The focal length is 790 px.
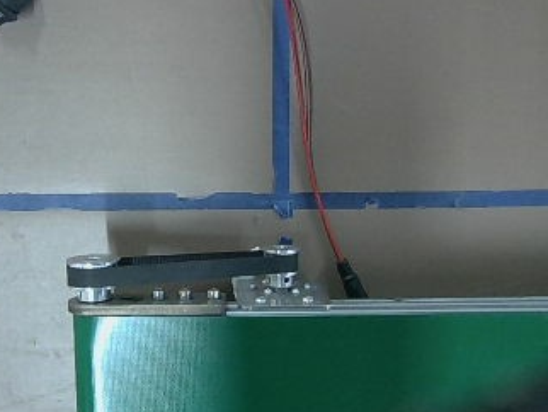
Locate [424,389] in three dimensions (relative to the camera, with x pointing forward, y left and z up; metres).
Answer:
(0.413, -0.078, -0.096)

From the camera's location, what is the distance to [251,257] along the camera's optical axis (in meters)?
0.424

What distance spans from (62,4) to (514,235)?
0.295 meters

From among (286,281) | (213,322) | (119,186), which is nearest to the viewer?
(213,322)

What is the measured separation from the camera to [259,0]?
0.451 metres

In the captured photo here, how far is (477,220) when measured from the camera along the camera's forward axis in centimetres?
47.6

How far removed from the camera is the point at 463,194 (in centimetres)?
47.4

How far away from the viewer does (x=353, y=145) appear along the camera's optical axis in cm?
46.5

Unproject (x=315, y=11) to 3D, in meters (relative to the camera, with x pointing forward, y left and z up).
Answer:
(0.454, -0.023, 0.110)

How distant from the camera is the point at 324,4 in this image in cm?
45.4

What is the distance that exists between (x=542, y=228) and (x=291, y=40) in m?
0.186

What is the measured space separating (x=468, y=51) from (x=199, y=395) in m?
0.246

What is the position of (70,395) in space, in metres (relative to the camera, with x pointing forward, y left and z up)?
(0.473, 0.125, -0.116)

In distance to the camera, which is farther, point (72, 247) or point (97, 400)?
point (72, 247)

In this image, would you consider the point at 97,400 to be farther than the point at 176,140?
No

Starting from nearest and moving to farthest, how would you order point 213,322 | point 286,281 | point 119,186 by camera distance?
point 213,322
point 286,281
point 119,186

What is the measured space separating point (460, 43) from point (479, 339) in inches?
6.66

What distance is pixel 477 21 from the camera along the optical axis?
0.461m

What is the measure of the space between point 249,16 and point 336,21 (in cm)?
4.9

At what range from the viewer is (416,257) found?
47.7 cm

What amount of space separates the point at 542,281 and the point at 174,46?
0.259 meters

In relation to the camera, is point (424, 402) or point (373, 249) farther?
point (373, 249)

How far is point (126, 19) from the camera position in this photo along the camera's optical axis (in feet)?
1.465
